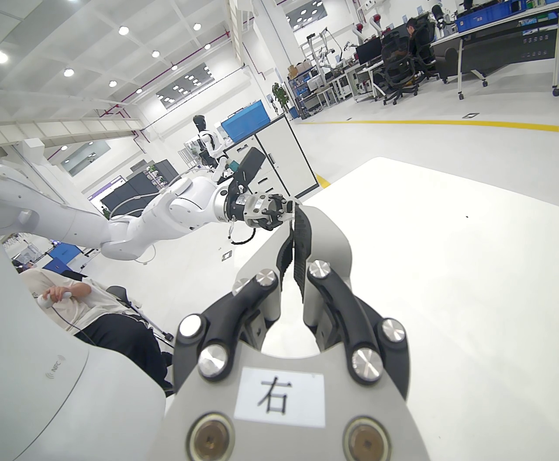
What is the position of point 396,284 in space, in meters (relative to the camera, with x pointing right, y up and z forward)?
(0.191, -0.104, 0.337)

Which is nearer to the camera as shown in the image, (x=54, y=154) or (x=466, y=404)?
(x=466, y=404)

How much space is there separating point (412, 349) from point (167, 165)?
7.826 meters

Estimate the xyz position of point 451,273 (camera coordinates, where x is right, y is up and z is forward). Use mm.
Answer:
(257, -79, 304)

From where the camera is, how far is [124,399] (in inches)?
13.17

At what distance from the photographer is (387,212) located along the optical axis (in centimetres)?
47.9

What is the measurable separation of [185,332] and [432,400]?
0.284m

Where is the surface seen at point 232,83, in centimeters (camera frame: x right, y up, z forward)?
(-140.7, 419.9, 639.1)

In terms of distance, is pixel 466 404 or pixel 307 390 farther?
pixel 466 404

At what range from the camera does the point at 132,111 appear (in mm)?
6414

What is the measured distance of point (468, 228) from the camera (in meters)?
0.343

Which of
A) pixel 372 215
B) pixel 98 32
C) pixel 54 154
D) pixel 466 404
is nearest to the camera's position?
pixel 466 404

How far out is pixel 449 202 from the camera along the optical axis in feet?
1.331

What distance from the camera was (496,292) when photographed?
25.3cm

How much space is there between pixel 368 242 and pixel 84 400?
559mm

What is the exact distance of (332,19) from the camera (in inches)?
230.13

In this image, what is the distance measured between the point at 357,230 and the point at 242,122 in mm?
2025

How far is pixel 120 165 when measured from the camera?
20.817 feet

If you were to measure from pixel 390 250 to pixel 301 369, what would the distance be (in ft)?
1.262

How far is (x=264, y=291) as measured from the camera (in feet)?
0.310

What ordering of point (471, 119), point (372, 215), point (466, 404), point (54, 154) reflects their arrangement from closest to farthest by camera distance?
point (466, 404) < point (372, 215) < point (471, 119) < point (54, 154)

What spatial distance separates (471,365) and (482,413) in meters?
0.048

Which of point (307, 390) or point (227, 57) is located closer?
point (307, 390)
